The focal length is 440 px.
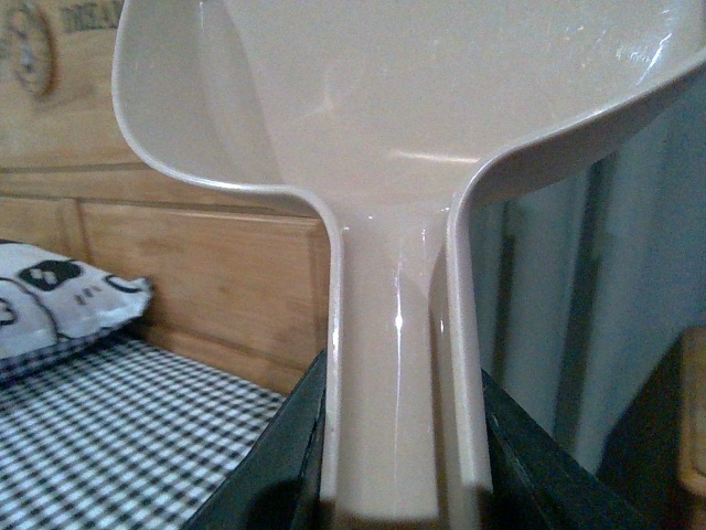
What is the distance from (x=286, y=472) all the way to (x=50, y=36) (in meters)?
0.898

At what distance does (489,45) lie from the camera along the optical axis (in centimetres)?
16.9

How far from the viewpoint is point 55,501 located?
41.5 cm

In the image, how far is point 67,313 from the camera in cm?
67.1

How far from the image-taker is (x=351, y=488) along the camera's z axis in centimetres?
7.5

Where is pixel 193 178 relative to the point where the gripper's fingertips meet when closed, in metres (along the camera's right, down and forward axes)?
(-0.051, -0.046, 0.014)

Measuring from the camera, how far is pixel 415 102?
0.178 meters

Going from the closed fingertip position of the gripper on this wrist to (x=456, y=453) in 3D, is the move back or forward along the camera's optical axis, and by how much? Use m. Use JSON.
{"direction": "back", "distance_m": 0.030}

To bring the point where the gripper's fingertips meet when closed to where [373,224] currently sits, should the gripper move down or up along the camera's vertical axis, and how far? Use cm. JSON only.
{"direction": "up", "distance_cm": 3.2}

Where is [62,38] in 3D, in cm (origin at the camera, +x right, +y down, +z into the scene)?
(-46.3, -36.9, 69.4)

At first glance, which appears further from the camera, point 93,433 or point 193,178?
point 93,433

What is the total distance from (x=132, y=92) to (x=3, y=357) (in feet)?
1.965

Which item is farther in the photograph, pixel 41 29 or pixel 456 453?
pixel 41 29

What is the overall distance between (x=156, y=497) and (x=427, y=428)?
1.476 feet

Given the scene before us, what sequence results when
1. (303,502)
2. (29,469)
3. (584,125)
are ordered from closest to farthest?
(303,502) → (584,125) → (29,469)

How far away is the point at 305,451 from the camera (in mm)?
70

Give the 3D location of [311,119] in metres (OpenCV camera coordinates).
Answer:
(-0.018, -0.067, 0.196)

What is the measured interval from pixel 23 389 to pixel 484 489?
72.2 centimetres

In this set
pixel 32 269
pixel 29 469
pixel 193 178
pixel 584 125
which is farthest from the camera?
pixel 32 269

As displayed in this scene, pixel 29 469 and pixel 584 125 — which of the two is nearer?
pixel 584 125

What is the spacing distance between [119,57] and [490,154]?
162 mm

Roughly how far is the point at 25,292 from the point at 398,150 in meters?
0.687

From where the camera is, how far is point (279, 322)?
634mm

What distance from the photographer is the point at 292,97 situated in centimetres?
20.1

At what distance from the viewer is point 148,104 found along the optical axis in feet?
0.577

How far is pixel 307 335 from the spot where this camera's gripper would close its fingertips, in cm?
52.5

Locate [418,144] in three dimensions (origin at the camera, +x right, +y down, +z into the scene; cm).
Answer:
(2.6, -5.0, 17.5)
